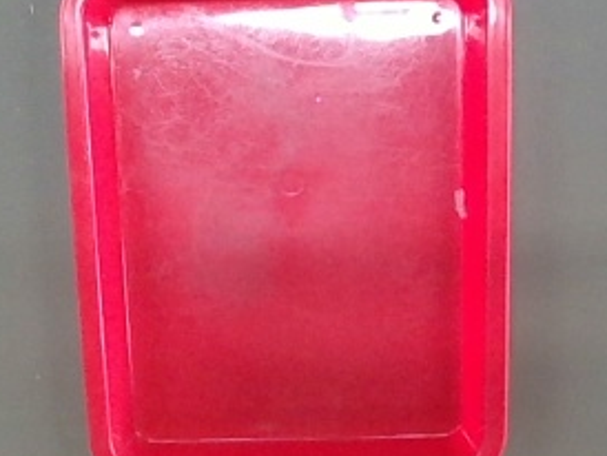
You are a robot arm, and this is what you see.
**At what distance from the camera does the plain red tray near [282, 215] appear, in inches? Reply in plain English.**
The plain red tray near [282, 215] sits 21.7in from the camera.

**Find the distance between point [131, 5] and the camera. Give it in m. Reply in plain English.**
Measured from the camera, point [131, 5] is 0.532m away.

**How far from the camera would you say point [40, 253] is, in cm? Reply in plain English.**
The distance from the camera to point [40, 253] is 56.0cm.

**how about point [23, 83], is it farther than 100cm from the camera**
no

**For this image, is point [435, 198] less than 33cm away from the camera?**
no

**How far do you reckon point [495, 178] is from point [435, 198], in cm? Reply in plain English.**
The estimated distance from point [435, 198] to point [495, 178] is 4.3cm.

